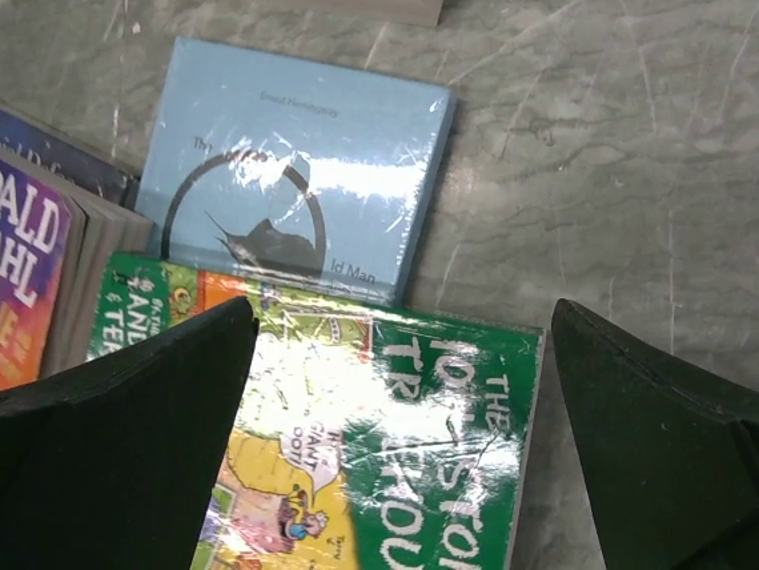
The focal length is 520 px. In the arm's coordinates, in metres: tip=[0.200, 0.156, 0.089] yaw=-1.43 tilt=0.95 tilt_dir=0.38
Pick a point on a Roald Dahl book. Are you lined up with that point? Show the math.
Roald Dahl book: pixel (27, 216)
Spot straight below the gripper: (470, 296)
Offset right in the picture ≈ -0.208 m
Offset up in the picture ≈ 0.038 m
Picture right, in the arm's axes = (cos(yaw), sin(yaw)) = (cos(-1.43), sin(-1.43)) = (0.140, -0.990)
Picture up, in the arm's axes = (-sin(yaw), cos(yaw)) = (0.990, 0.140)
Move = offset right * picture right + offset up * picture up = -0.208 * (0.140, -0.990) + 0.038 * (0.990, 0.140) = (0.009, 0.211) m
Goal = tip + move = (0.200, 0.156) + (0.009, 0.211) = (0.209, 0.367) m
Length of the move = sqrt(0.009^2 + 0.211^2) = 0.211 m
Lined up (within 0.02 m)? 0.211 >= 0.02, so no
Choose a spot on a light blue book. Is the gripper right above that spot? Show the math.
Light blue book: pixel (290, 171)
Spot straight below the gripper: (470, 296)
Offset right in the picture ≈ -0.080 m
Offset up in the picture ≈ 0.057 m
Picture right, in the arm's axes = (cos(yaw), sin(yaw)) = (cos(-1.43), sin(-1.43)) = (0.140, -0.990)
Picture up, in the arm's axes = (-sin(yaw), cos(yaw)) = (0.990, 0.140)
Move = offset right * picture right + offset up * picture up = -0.080 * (0.140, -0.990) + 0.057 * (0.990, 0.140) = (0.045, 0.087) m
Goal = tip + move = (0.200, 0.156) + (0.045, 0.087) = (0.245, 0.243) m
Length of the move = sqrt(0.045^2 + 0.087^2) = 0.098 m
Lined up (within 0.02 m)? 0.098 >= 0.02, so no
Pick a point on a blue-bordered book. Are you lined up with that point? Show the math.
Blue-bordered book: pixel (8, 129)
Spot straight below the gripper: (470, 296)
Offset right in the picture ≈ -0.254 m
Offset up in the picture ≈ 0.089 m
Picture right, in the arm's axes = (cos(yaw), sin(yaw)) = (cos(-1.43), sin(-1.43)) = (0.140, -0.990)
Picture up, in the arm's axes = (-sin(yaw), cos(yaw)) = (0.990, 0.140)
Move = offset right * picture right + offset up * picture up = -0.254 * (0.140, -0.990) + 0.089 * (0.990, 0.140) = (0.053, 0.264) m
Goal = tip + move = (0.200, 0.156) + (0.053, 0.264) = (0.253, 0.420) m
Length of the move = sqrt(0.053^2 + 0.264^2) = 0.269 m
Lined up (within 0.02 m)? 0.269 >= 0.02, so no
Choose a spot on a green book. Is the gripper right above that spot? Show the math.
Green book: pixel (376, 456)
Spot straight below the gripper: (470, 296)
Offset right in the picture ≈ -0.028 m
Offset up in the picture ≈ -0.059 m
Picture right, in the arm's axes = (cos(yaw), sin(yaw)) = (cos(-1.43), sin(-1.43)) = (0.140, -0.990)
Picture up, in the arm's axes = (-sin(yaw), cos(yaw)) = (0.990, 0.140)
Move = offset right * picture right + offset up * picture up = -0.028 * (0.140, -0.990) + (-0.059) * (0.990, 0.140) = (-0.062, 0.019) m
Goal = tip + move = (0.200, 0.156) + (-0.062, 0.019) = (0.138, 0.175) m
Length of the move = sqrt((-0.062)^2 + 0.019^2) = 0.065 m
Lined up (within 0.02 m)? 0.065 >= 0.02, so no
